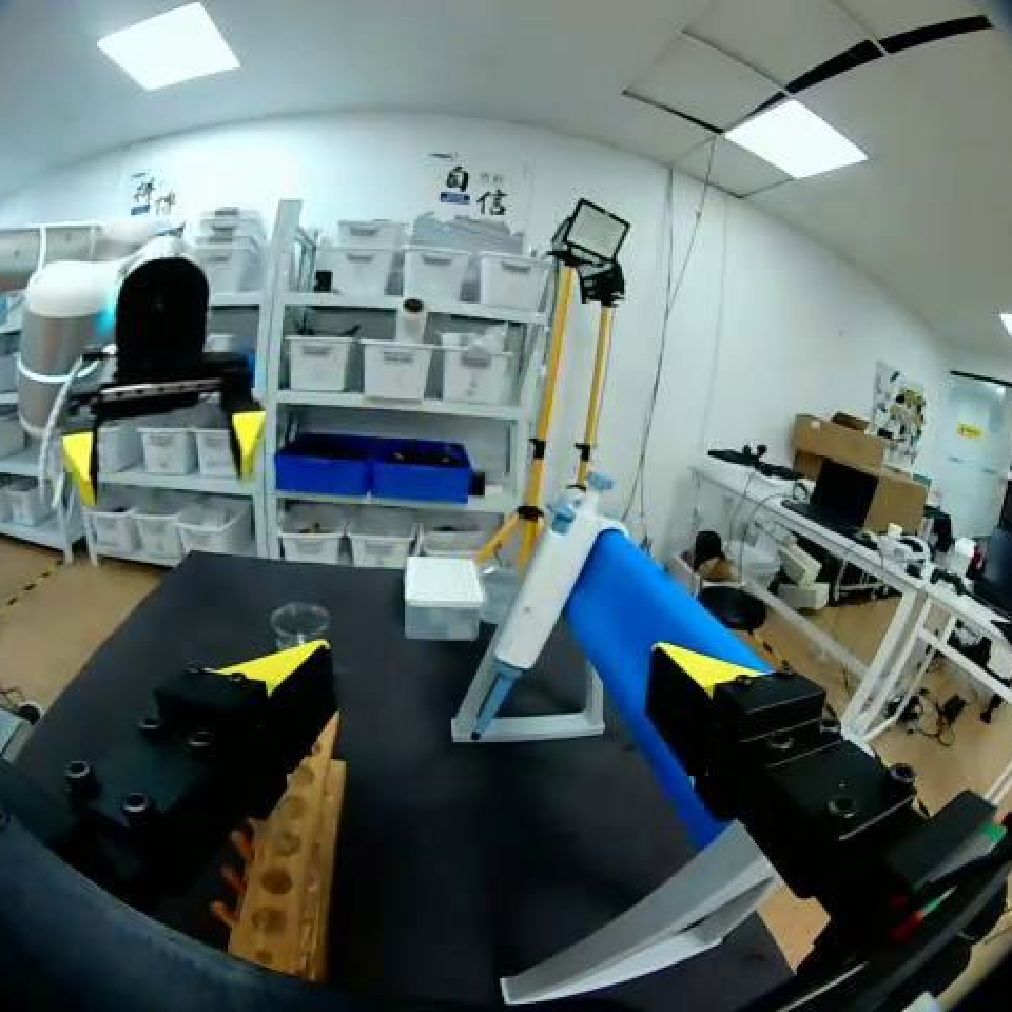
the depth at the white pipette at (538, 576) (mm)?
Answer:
286 mm
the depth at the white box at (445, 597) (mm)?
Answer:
573 mm
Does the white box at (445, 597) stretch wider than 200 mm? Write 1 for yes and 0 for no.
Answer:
0
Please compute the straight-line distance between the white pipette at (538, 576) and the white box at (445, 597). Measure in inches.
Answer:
12.3 in
